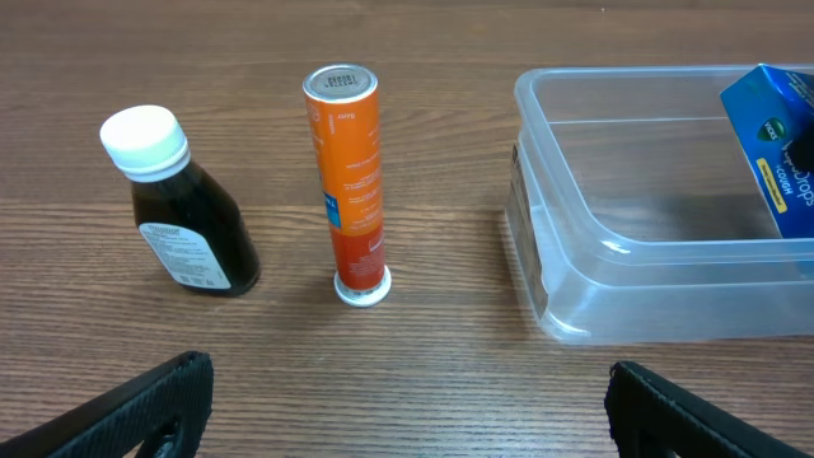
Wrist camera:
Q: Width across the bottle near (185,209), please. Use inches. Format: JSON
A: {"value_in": 1.7}
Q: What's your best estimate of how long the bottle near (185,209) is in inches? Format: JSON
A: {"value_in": 4.4}
